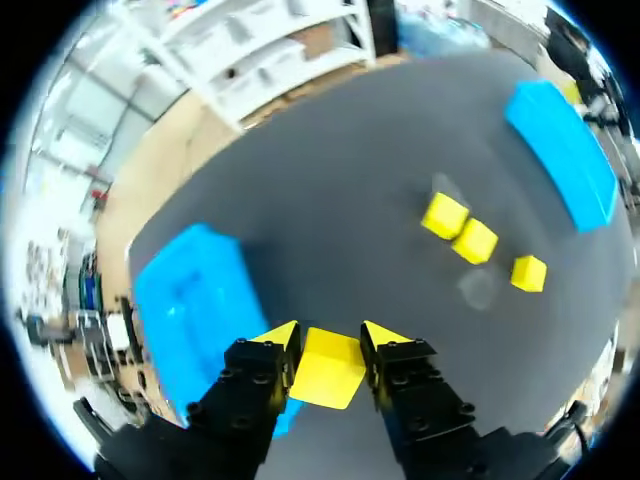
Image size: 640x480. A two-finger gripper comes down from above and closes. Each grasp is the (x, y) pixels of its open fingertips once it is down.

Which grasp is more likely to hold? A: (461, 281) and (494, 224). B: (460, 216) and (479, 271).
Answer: A

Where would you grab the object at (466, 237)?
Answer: [[459, 280], [480, 212]]

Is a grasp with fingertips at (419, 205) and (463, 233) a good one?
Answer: No

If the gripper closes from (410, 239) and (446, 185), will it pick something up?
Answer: Yes

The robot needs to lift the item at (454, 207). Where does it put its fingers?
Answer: [[422, 245], [460, 196]]

